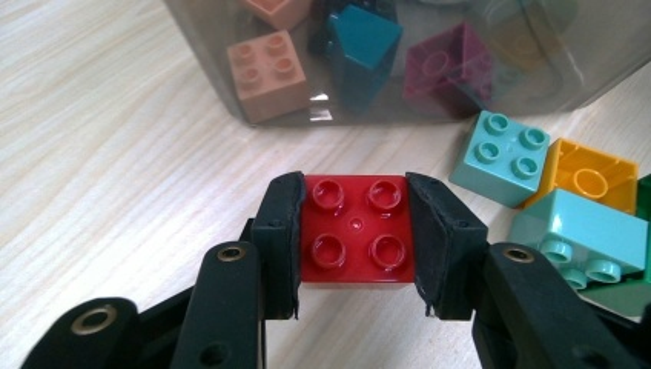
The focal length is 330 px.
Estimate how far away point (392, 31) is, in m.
0.11
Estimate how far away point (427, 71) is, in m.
0.13
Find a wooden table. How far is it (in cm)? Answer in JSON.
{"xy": [115, 154], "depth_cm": 16.6}
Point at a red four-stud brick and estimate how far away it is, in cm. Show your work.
Position in the image: (353, 231)
Opposite edges: (356, 176), (356, 282)
Apparent size = 282 − 176 = 106 px
True size ≈ 3.1 cm
Distance = focal length × true size / apparent size = 330 × 3.1 / 106 = 9.7 cm
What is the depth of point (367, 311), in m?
0.14
